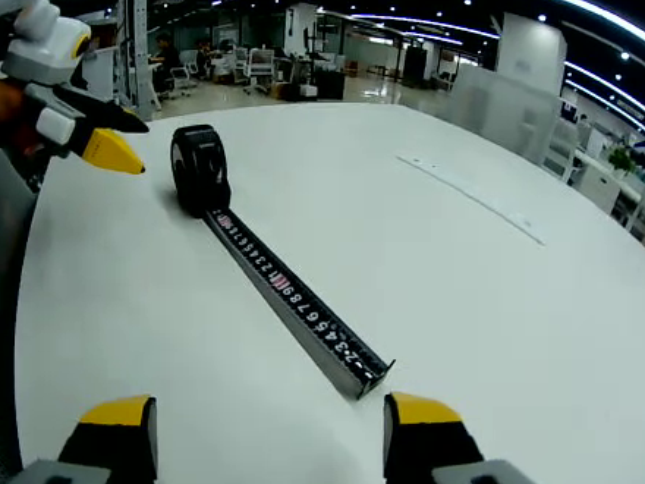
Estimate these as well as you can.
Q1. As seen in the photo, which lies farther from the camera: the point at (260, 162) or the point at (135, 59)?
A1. the point at (135, 59)

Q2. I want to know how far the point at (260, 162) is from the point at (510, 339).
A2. ~15.4 inches

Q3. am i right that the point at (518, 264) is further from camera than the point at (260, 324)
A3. yes

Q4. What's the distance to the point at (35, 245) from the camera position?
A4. ~8.8 inches

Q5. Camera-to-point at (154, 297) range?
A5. ~8.2 inches

